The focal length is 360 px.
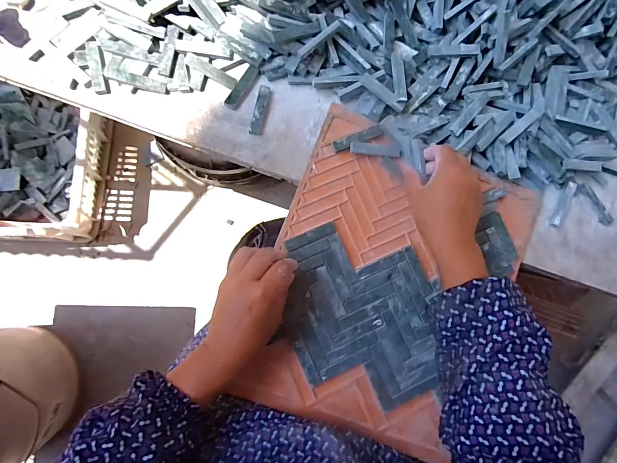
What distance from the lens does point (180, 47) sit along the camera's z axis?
0.417m

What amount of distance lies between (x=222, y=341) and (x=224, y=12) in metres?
0.387

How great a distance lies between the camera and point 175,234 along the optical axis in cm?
85.5

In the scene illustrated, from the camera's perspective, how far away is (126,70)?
1.315 feet

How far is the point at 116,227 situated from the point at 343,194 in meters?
0.616

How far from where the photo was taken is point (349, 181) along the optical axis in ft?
1.433

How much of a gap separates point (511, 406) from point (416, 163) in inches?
10.36

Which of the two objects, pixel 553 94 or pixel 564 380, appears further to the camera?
pixel 564 380

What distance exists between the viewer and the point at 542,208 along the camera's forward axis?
47.0cm

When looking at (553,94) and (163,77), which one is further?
(553,94)

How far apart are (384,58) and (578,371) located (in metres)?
0.878

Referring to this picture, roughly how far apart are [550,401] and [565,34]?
451 mm

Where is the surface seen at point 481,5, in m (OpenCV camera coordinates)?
(0.212, -0.277, 0.436)

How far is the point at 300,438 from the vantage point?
0.362 meters

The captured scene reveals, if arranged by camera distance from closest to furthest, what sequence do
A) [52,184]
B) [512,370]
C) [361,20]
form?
[512,370] < [361,20] < [52,184]

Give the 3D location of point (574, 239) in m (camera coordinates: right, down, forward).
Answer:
(0.352, 0.010, 0.469)

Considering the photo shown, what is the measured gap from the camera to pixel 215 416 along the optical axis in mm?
388

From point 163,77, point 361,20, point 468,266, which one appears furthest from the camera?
point 361,20

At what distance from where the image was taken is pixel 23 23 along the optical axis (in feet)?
1.289

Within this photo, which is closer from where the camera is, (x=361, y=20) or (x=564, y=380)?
(x=361, y=20)

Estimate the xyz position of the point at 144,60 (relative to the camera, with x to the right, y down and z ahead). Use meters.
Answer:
(-0.188, -0.196, 0.408)

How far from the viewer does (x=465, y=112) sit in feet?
1.429

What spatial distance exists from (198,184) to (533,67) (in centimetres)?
70.5
